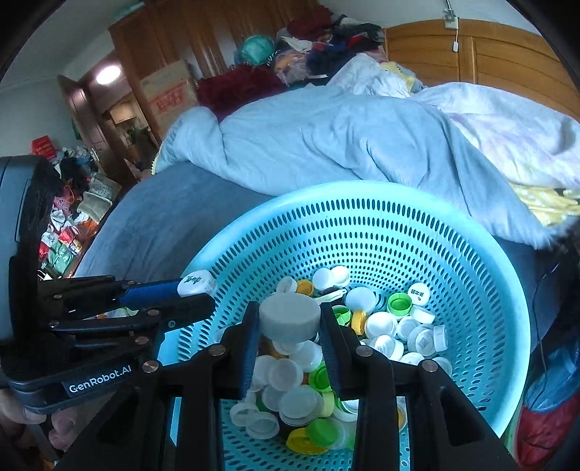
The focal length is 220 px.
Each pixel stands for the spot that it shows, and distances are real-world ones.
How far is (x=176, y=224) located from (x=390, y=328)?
589 millimetres

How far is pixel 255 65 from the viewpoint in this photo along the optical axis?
1261 mm

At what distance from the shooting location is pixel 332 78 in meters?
1.026

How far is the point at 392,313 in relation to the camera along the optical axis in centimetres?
23.4

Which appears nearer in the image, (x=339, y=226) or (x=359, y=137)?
(x=339, y=226)

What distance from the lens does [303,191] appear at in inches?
11.47

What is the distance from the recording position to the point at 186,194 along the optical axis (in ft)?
2.390

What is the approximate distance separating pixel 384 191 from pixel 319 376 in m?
0.222

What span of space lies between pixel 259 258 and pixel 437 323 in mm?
248

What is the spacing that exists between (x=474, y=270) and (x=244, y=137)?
0.766m

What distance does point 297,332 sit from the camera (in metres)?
0.104

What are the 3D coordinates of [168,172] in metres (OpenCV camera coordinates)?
(-0.646, -0.431, 1.060)

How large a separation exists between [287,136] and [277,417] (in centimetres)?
64.7

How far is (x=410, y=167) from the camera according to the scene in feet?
1.100

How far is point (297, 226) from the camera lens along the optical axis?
12.01 inches

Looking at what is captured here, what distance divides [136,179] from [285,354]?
10.635 ft

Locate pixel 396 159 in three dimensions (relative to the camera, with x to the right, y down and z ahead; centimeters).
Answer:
(20.2, -16.5, 34.5)

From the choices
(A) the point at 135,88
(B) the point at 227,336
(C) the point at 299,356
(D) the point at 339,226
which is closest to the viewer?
(B) the point at 227,336

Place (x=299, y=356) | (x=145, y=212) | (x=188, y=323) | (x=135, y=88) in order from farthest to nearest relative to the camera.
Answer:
1. (x=135, y=88)
2. (x=145, y=212)
3. (x=299, y=356)
4. (x=188, y=323)

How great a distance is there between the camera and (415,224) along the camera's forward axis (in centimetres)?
23.7

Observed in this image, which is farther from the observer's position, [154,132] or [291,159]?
[154,132]

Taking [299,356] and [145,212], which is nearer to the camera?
[299,356]

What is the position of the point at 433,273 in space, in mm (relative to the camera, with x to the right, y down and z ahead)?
(183, 28, 233)
